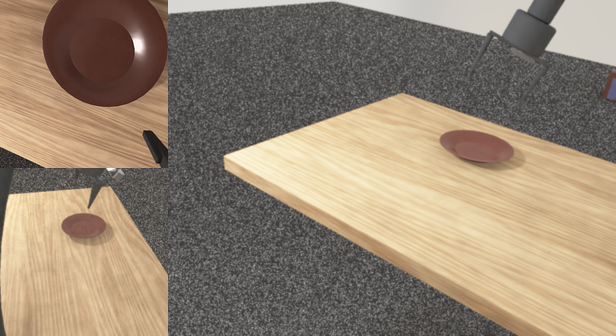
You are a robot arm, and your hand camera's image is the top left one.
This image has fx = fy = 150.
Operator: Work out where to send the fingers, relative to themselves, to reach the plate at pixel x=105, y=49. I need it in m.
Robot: right 0.037; up 0.030; forward 0.116
